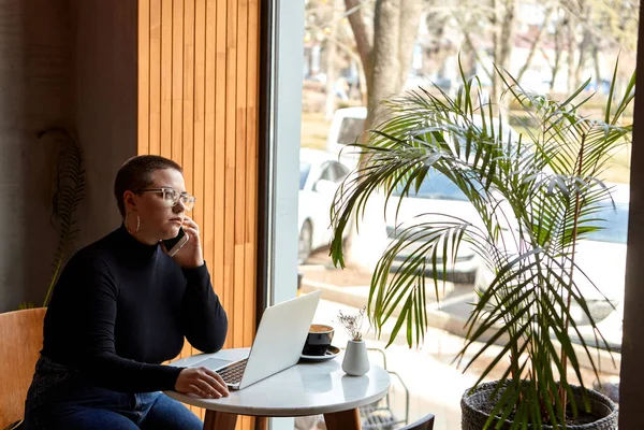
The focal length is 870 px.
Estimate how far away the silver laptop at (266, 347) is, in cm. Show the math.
Endpoints: (320, 290), (236, 390)
Physical size ≈ 39.4 cm
Size in pixels = √((320 − 236)² + (390 − 290)²) = 131 px
Depth = focal length × physical size / size in pixels = 870 × 39.4 / 131 = 261.7 cm
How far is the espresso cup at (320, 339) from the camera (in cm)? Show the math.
Endpoints: (324, 324), (314, 355)
Physical size ≈ 10.8 cm
Size in pixels = √((324 − 314)² + (355 − 324)²) = 33 px
Depth = focal length × physical size / size in pixels = 870 × 10.8 / 33 = 284.7 cm
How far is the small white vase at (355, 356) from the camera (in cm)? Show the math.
Endpoints: (355, 340), (355, 376)
Physical size ≈ 11.3 cm
Size in pixels = 376 − 340 = 36 px
Depth = focal length × physical size / size in pixels = 870 × 11.3 / 36 = 273.1 cm
